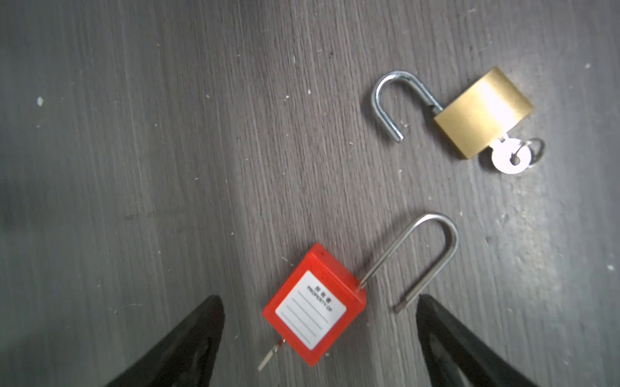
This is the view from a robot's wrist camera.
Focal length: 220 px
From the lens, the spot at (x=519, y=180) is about 11 cm away.
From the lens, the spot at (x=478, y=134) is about 11 cm away.
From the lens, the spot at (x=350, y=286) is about 12 cm away.
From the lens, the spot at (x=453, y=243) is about 12 cm away.
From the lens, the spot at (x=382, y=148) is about 13 cm away.
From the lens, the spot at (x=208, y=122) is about 15 cm away.
